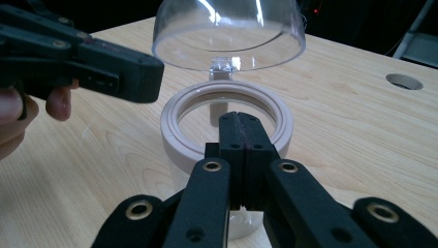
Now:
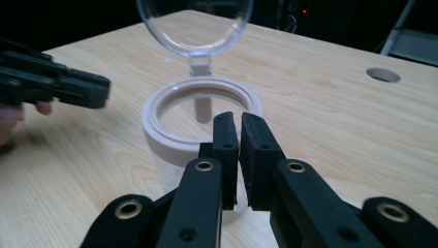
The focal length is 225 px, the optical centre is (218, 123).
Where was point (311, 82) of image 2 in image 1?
[328, 86]
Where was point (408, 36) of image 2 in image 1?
[422, 40]
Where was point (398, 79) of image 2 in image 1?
[420, 86]
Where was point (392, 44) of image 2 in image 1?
[405, 48]
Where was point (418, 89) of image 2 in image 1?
out of view
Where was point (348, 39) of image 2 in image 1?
[360, 41]
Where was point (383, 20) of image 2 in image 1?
[397, 22]
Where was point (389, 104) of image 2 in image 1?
[412, 113]
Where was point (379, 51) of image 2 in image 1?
[391, 54]
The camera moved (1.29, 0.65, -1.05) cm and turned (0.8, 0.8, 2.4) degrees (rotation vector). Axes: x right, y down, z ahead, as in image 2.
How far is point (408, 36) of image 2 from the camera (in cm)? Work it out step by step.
Match in image 1: (422, 40)
Lens distortion: small
With the camera's turn undone = (422, 40) rotated by (-0.8, -0.8, -2.4) degrees = (412, 36)
Shift in x = 412 - 408 = 4 px, too small to triangulate
Depth by eye ≈ 126.7 cm
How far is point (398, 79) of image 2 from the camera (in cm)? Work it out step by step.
Match in image 1: (420, 86)
Lens distortion: small
With the camera's turn undone = (420, 86) rotated by (-0.8, -0.8, -2.4) degrees = (412, 81)
Shift in x = 412 - 398 = 14 px
Pixels from centre = 412 - 218 = 194 px
Depth = (focal length * move right - pixels from centre * move ahead) / shift = (225 * 1.29 - 194 * (-1.05)) / 14 = (290.25 - (-203.7)) / 14 = 493.95 / 14 = 35.3 cm
